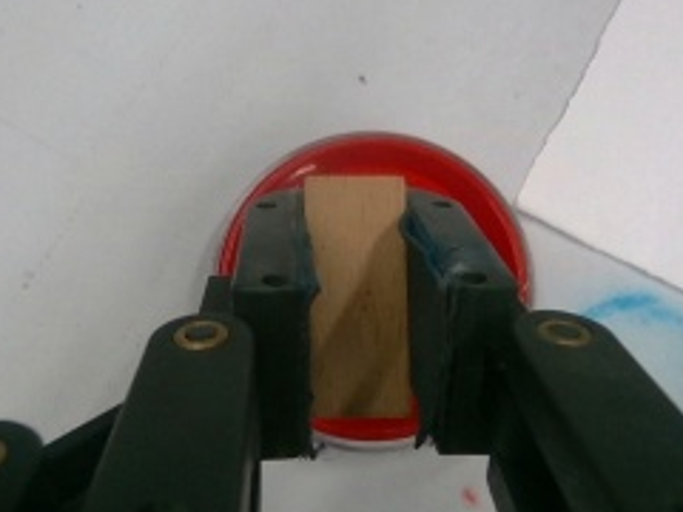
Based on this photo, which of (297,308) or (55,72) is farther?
(55,72)

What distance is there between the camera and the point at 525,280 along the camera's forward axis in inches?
5.90

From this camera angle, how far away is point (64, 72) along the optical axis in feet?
0.588

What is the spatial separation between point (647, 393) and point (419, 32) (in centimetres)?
13.8

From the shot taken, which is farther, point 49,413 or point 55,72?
point 55,72

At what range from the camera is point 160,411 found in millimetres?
62

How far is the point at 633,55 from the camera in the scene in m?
0.178

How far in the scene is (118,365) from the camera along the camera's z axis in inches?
6.31

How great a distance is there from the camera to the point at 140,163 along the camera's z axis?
173mm

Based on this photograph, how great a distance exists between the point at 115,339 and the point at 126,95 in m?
0.071

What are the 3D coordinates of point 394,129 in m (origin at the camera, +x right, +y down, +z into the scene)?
(0.014, -0.035, 0.174)

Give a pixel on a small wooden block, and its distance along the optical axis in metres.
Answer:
(359, 294), 0.099 metres

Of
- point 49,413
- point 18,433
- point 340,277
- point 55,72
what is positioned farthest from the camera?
point 55,72

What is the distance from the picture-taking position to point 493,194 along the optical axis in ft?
0.506

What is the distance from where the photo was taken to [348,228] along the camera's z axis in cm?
9.9

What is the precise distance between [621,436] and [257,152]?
0.132 m

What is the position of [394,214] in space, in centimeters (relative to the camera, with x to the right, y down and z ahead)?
(0.8, -0.7, 10.0)

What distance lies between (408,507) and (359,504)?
0.040 feet
